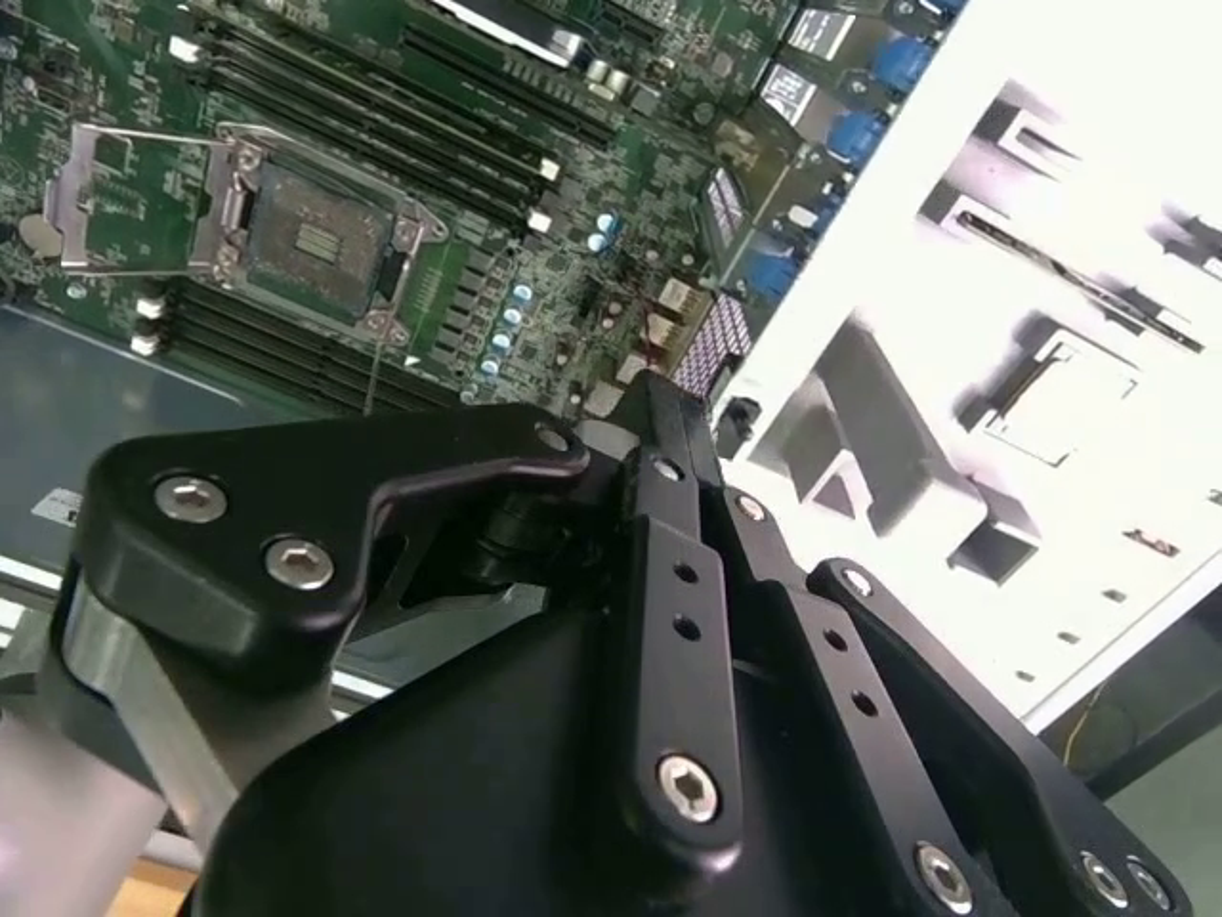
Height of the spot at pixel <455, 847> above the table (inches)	12.1
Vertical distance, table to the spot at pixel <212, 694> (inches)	11.7
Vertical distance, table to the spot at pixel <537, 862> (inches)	12.1
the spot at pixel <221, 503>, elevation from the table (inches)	11.1
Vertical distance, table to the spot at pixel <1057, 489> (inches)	0.0
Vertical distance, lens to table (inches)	13.4
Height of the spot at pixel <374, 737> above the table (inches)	11.8
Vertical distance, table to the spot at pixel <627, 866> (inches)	12.2
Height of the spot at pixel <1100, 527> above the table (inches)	0.0
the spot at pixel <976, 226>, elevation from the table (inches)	0.8
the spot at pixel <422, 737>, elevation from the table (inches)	11.8
